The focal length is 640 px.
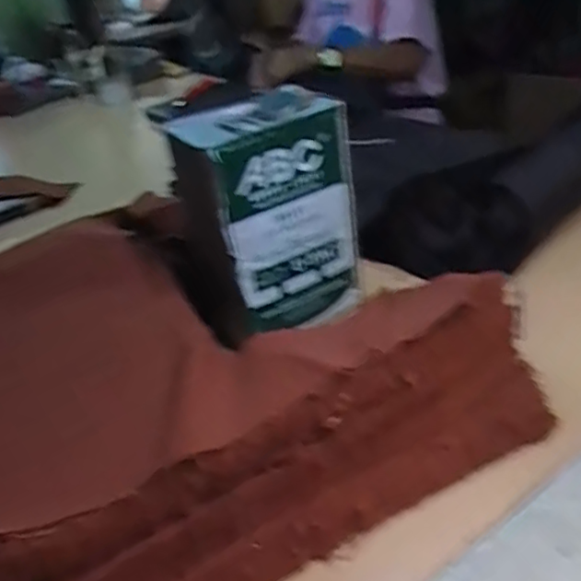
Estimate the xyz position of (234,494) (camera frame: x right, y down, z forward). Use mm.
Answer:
(-39, 140, 438)

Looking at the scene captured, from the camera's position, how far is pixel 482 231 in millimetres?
733

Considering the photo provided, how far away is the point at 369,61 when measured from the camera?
1353 mm

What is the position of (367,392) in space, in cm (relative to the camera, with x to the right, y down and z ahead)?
(5.8, 7.7, 48.0)

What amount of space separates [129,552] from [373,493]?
0.581 ft

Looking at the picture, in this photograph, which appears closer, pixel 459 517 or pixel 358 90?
pixel 459 517

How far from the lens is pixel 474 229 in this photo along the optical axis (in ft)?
2.404

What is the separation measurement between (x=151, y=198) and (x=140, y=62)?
1.072 meters

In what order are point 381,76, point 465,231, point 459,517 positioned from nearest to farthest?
point 459,517
point 465,231
point 381,76

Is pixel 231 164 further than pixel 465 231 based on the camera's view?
No

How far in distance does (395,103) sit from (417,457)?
1065mm

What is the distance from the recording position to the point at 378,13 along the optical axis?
133.6cm

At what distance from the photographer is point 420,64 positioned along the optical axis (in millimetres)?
1393

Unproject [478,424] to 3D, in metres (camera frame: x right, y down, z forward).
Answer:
(0.150, 0.107, 0.508)

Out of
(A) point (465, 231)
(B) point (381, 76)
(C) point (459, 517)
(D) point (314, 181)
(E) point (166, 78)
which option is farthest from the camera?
(E) point (166, 78)

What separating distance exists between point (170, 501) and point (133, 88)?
5.183 ft

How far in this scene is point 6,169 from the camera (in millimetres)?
1304

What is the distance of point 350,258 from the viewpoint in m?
0.675

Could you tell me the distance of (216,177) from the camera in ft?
1.807

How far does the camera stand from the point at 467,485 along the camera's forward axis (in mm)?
488

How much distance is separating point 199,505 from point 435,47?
128.2cm

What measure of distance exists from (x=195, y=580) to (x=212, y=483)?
0.065 metres

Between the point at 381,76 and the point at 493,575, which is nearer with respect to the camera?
the point at 493,575
